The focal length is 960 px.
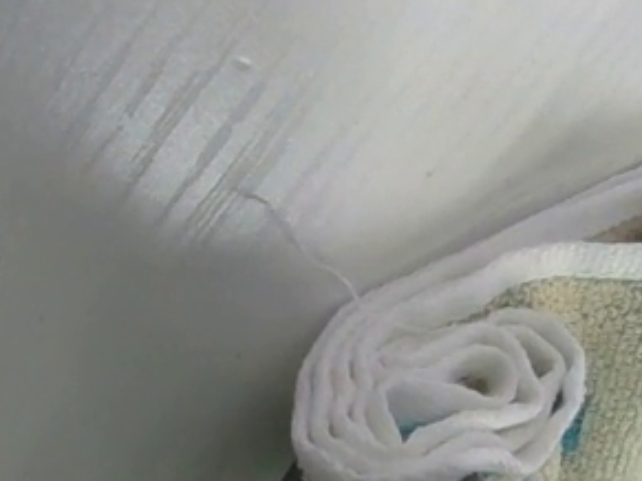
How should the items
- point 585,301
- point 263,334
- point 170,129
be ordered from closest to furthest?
point 170,129 → point 263,334 → point 585,301

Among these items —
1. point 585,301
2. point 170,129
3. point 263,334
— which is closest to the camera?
point 170,129

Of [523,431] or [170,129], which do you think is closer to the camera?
[170,129]

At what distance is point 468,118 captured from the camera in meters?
0.137

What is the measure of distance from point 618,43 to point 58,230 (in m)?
0.091

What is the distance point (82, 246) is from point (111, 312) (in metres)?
0.010

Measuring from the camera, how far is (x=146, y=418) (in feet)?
0.416

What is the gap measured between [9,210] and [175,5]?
0.089 feet

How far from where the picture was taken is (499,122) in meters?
0.141

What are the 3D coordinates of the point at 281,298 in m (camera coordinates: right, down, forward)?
(-0.005, 0.008, 0.131)

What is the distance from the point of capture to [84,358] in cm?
11.6

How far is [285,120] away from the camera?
118 mm

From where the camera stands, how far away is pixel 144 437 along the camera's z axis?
0.420 ft

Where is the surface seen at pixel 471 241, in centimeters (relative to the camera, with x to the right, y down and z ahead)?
(2.4, 0.0, 15.0)

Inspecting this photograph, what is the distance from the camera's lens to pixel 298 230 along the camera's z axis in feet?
0.419

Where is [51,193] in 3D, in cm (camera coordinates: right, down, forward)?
(-2.8, -0.5, 10.4)

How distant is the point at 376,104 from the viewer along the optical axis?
12.5 centimetres

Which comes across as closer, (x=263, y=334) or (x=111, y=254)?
(x=111, y=254)

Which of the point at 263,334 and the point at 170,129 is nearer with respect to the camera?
the point at 170,129

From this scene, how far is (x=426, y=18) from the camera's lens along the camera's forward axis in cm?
12.4

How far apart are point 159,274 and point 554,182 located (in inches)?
2.76

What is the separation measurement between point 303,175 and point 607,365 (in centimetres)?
7.4
